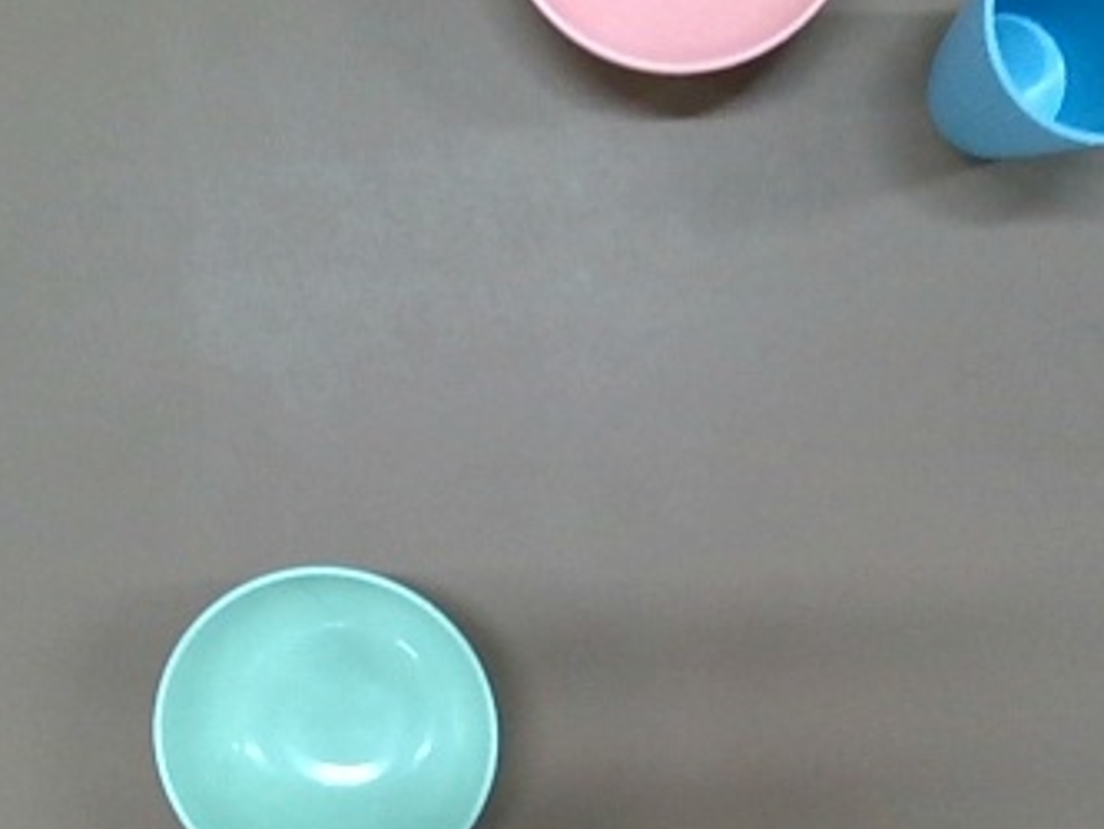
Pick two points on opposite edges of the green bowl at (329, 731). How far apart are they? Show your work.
Real size ≈ 13.6 cm
Opposite edges: (154, 734), (498, 734)
Size in the image = 498 - 154 = 344 px
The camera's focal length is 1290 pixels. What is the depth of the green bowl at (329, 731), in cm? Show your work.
Distance = focal length · real size / size in the image = 1290 · 13.6 / 344 = 51.0 cm
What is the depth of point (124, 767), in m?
0.561
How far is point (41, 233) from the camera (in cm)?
52.3
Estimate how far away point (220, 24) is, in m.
0.509
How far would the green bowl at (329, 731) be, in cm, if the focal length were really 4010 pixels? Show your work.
Distance = focal length · real size / size in the image = 4010 · 13.6 / 344 = 158.5 cm
